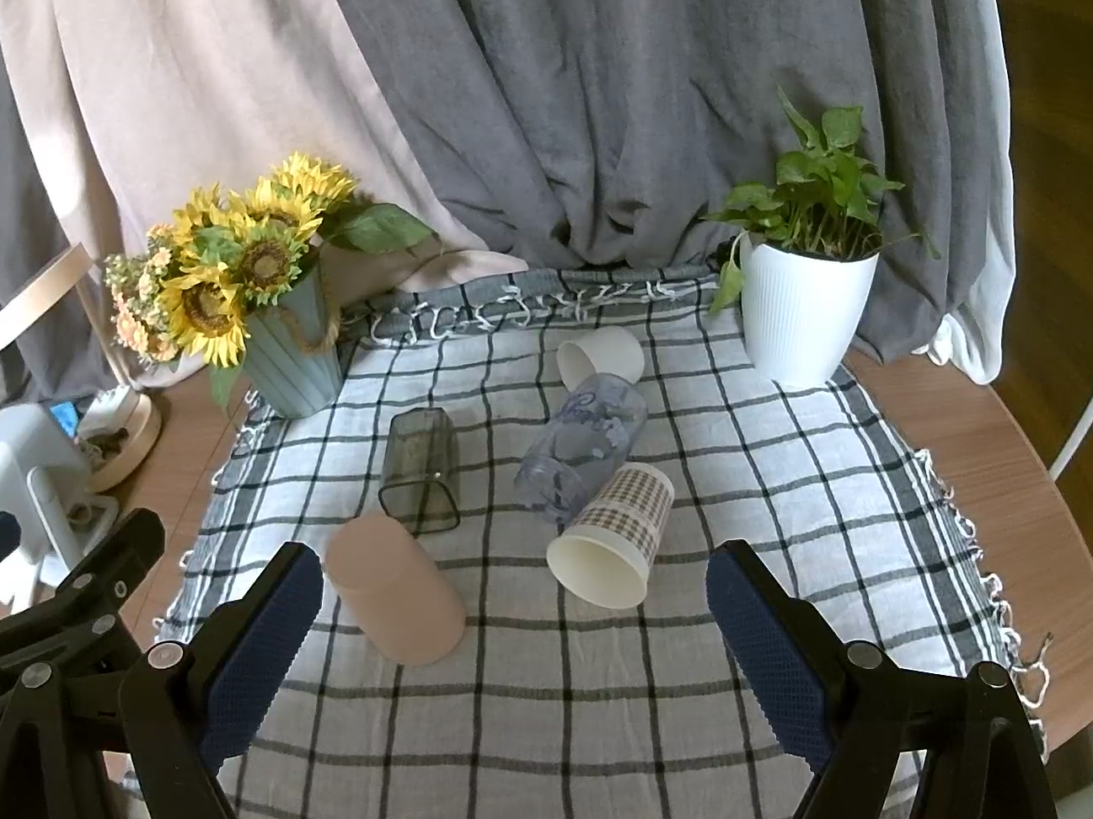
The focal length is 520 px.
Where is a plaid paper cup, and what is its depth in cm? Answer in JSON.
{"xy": [606, 553], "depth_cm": 31.5}
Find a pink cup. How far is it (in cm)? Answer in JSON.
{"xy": [386, 580], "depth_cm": 28.0}
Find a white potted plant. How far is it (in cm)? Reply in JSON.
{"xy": [798, 271], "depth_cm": 38.3}
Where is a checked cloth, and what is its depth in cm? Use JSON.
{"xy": [582, 754], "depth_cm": 27.2}
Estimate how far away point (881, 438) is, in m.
0.398
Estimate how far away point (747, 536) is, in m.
0.368
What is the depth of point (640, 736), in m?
0.275
